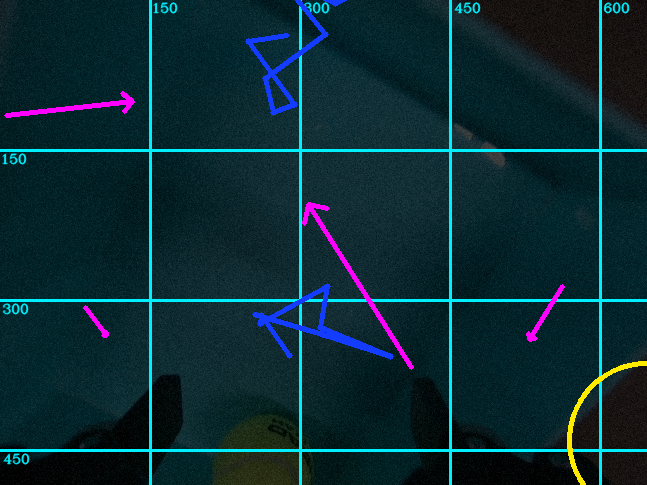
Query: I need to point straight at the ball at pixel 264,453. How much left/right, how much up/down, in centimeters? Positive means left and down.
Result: (+2.6, +7.4)
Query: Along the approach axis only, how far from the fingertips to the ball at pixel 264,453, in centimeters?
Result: 6.3
